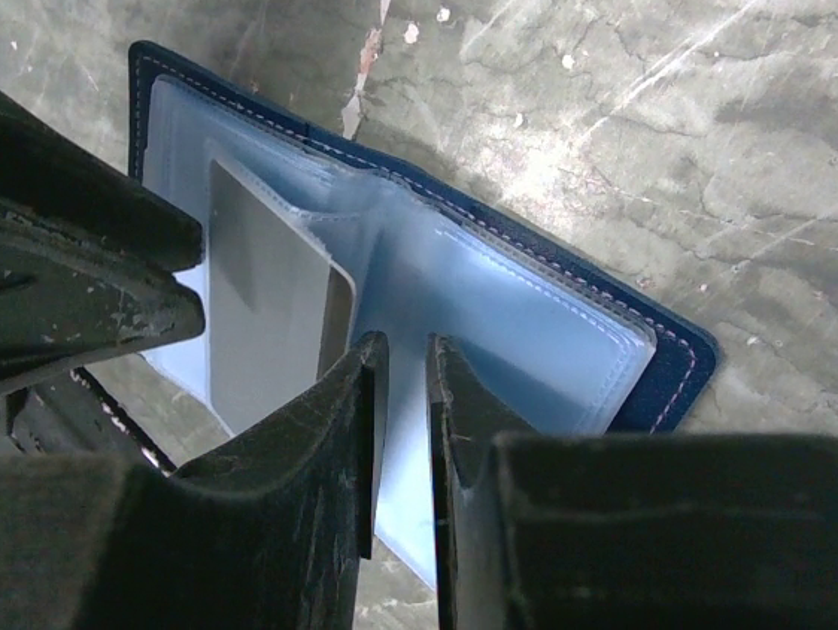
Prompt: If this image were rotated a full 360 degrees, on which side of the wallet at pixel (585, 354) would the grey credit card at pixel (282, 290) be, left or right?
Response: Left.

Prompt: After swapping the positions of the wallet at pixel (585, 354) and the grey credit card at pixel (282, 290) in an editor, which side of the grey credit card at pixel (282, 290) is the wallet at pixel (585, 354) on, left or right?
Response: Left.

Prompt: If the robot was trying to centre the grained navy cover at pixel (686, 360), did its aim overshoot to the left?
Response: Yes.

